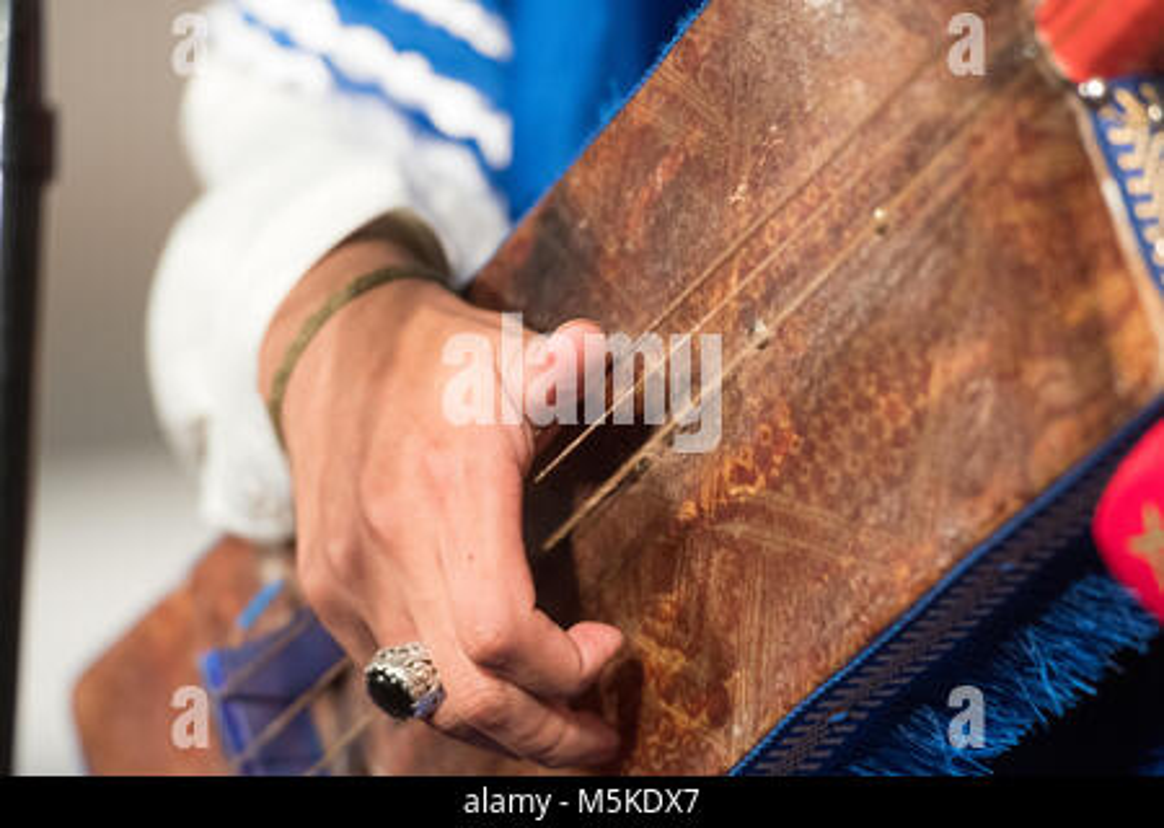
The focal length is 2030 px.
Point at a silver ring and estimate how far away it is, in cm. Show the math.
Location: (404, 681)
Endpoints: (378, 653), (433, 712)
Size in pixels = √((433 − 378)² + (712 − 653)²) = 81 px
Real size ≈ 2.4 cm
Depth = focal length × real size / size in pixels = 2030 × 2.4 / 81 = 60.1 cm
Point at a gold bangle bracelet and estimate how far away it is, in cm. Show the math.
Location: (324, 319)
Endpoints: (267, 402), (422, 265)
Size in pixels = √((422 − 267)² + (402 − 265)²) = 207 px
Real size ≈ 7.1 cm
Depth = focal length × real size / size in pixels = 2030 × 7.1 / 207 = 69.6 cm
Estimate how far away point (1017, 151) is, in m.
0.53
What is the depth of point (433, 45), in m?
0.81
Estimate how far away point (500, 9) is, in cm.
78.1
